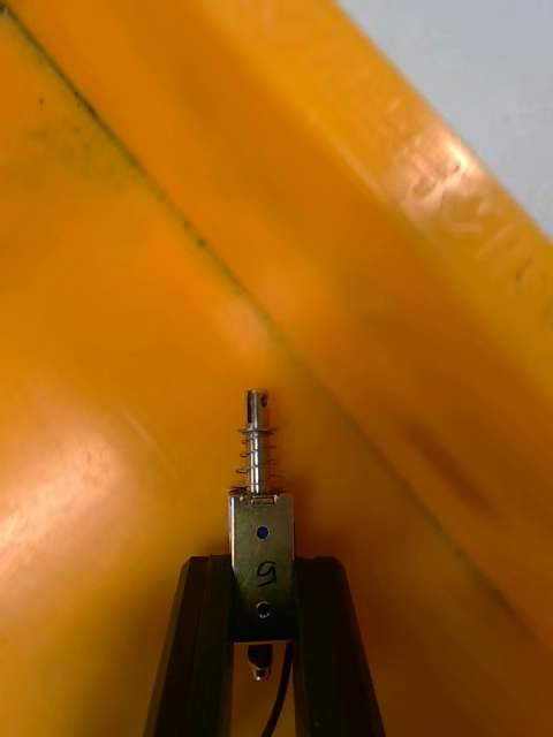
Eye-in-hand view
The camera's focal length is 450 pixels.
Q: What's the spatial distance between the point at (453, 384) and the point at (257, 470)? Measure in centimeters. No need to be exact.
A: 5 centimeters
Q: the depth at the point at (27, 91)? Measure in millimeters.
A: 123 millimeters
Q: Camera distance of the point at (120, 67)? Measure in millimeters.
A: 92 millimeters
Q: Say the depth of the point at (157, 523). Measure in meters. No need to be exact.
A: 0.11 meters
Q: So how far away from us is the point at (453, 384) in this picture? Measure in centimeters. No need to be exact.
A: 7 centimeters
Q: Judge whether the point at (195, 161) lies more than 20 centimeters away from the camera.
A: Nope
